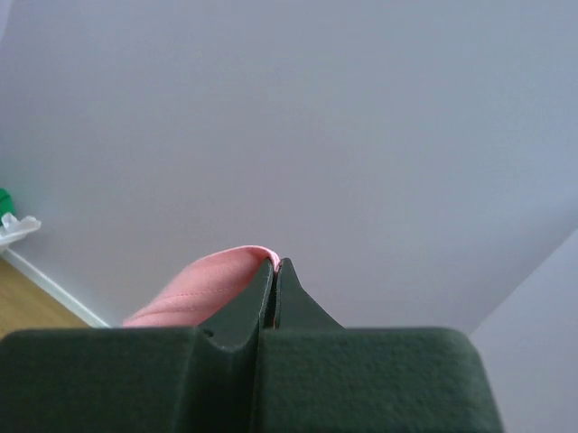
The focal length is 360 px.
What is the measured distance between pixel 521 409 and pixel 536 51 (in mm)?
549

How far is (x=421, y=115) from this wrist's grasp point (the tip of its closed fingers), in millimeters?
549

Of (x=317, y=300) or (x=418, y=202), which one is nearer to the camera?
(x=418, y=202)

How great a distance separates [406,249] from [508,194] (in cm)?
19.7

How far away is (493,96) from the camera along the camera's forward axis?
0.576m

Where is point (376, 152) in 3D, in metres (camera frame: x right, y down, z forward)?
(0.153, -0.119, 0.641)

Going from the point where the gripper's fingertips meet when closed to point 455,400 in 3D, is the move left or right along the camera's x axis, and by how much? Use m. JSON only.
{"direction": "right", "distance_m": 0.020}

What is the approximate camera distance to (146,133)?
29.34 inches

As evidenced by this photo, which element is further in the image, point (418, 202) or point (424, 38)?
point (418, 202)

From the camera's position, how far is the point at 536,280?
0.623m

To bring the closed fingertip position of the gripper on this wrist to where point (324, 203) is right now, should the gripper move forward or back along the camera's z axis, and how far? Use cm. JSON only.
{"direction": "forward", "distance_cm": 53.8}

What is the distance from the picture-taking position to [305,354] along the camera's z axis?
3.3 centimetres

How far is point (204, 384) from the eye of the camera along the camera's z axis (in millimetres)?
42

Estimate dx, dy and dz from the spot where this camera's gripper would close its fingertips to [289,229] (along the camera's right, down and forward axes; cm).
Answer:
(0.2, 0.3, 57.0)

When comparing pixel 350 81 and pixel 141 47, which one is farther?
pixel 141 47

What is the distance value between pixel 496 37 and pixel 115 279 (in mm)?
925

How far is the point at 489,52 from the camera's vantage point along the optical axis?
0.559 m

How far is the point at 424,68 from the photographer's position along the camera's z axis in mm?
585

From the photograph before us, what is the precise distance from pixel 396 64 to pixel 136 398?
2.148ft

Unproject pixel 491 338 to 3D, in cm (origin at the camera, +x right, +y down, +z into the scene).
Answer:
(36.2, 21.8, 63.4)

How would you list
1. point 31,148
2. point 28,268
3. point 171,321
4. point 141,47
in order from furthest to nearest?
point 28,268 → point 31,148 → point 141,47 → point 171,321

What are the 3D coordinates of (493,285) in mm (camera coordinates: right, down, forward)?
(378, 126, 657)

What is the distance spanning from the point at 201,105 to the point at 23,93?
45.7 centimetres

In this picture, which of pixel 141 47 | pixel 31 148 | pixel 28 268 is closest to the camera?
pixel 141 47

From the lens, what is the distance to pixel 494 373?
594 mm

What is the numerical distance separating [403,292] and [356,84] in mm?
402

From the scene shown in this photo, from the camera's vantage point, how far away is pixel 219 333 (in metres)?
0.075
